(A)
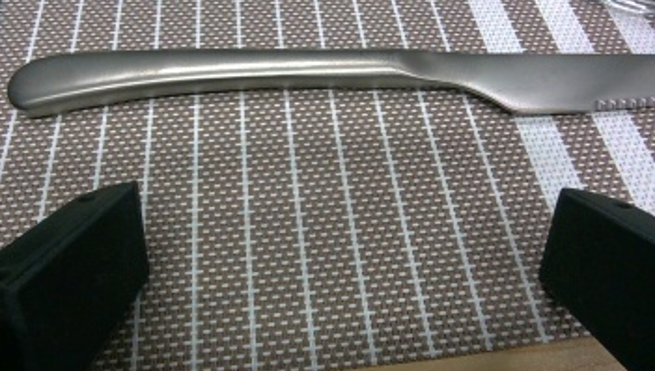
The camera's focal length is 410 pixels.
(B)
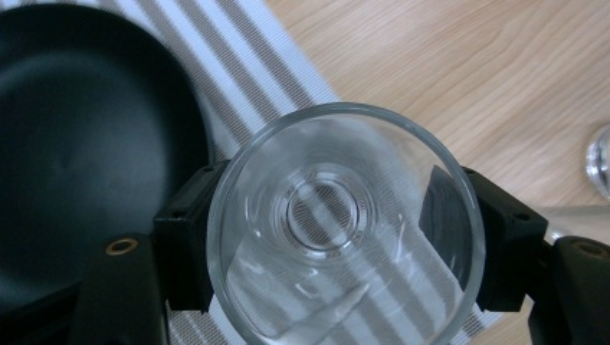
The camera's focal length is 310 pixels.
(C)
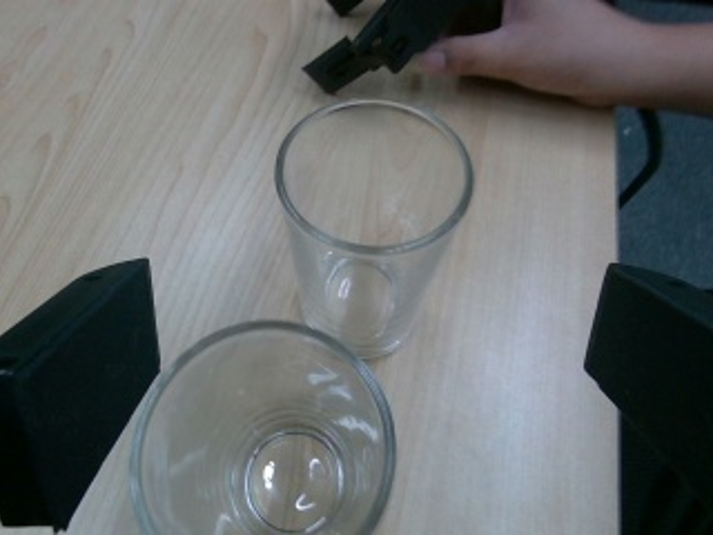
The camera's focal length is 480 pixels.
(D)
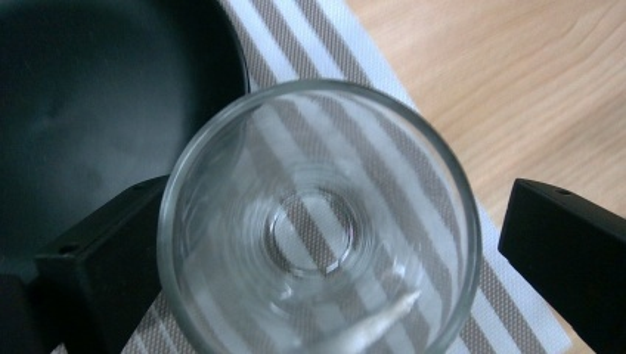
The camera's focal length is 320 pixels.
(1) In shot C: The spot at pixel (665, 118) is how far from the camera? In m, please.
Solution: 1.113 meters
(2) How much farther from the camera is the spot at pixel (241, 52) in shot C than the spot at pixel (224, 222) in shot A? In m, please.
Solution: 0.237 meters
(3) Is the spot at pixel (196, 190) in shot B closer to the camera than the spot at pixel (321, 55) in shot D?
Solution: yes
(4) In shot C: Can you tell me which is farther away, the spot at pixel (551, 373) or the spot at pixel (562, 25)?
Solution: the spot at pixel (562, 25)
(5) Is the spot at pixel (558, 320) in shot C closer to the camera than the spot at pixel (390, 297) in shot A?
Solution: no
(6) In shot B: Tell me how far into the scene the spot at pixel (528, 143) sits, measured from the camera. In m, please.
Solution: 0.198 meters
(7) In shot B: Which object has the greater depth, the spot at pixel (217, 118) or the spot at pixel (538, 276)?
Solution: the spot at pixel (217, 118)
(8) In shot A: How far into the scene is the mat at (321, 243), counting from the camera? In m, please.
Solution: 0.099 meters
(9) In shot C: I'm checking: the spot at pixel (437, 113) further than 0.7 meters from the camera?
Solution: no
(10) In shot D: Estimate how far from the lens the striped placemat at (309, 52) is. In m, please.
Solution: 0.184 meters
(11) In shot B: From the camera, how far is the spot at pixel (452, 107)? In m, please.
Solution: 0.203 meters
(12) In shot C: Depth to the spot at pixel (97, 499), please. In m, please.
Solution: 0.201 meters
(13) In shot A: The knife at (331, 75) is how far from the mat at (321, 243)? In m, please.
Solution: 0.049 meters
